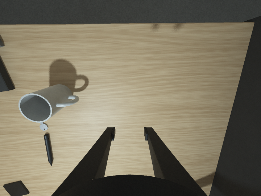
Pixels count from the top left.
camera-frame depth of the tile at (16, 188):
0.42m.
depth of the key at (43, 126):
0.36m.
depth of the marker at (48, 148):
0.37m.
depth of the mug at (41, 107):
0.29m.
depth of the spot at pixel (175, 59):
0.32m.
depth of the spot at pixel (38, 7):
0.99m.
